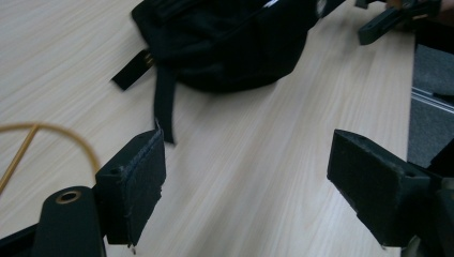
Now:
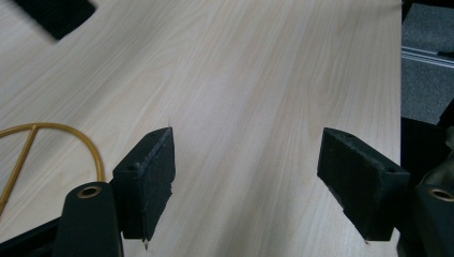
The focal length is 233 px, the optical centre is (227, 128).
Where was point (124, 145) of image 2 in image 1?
hidden
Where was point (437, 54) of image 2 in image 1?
[432, 94]
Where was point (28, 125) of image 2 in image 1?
[28, 123]
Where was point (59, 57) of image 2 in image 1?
[70, 54]
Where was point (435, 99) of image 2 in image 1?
[425, 138]
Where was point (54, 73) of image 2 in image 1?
[62, 70]
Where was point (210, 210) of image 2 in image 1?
[208, 241]
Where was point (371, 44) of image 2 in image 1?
[381, 89]
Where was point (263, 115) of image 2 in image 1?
[271, 147]
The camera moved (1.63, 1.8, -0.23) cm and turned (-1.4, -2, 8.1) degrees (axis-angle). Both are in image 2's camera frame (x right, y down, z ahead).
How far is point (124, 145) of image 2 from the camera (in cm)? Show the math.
In image 1: hidden, so can't triangulate
Depth by eye ~ 20.8 cm
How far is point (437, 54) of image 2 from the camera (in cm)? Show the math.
In image 1: (432, 94)
Lens distortion: small
Corrected for the turn = (432, 94) rotated by (1.4, 2, -8.1) degrees = (440, 57)
Disparity in x = 440 - 437 = 3 px, too small to triangulate
Depth by eye ~ 121.0 cm
